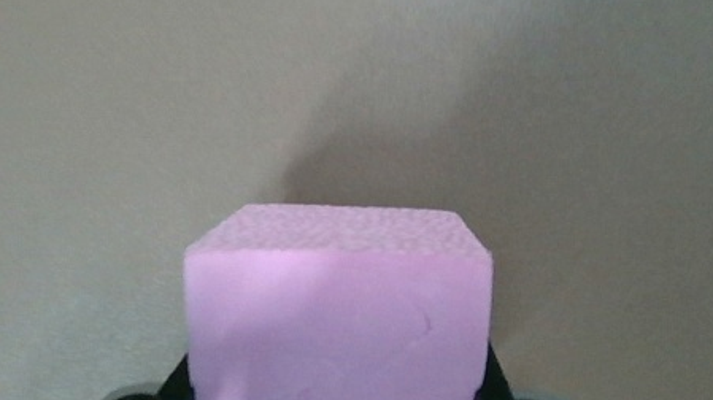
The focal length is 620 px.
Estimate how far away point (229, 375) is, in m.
0.119
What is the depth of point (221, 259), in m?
0.117
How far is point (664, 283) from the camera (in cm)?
19.1
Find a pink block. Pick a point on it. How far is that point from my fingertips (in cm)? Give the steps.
Where the fingertips would meet: pixel (345, 372), depth ≈ 16.4 cm
Pink block: pixel (339, 319), depth ≈ 11.8 cm
Forward = object depth − fingertip depth = 11.8 − 16.4 = -4.6 cm
Right of the fingertips ≈ 0.2 cm
Down from the fingertips ≈ -2.8 cm
Total distance = √(forward² + right² + down²) = √((-4.6)² + 0.2² + (-2.8)²) = 5.4 cm
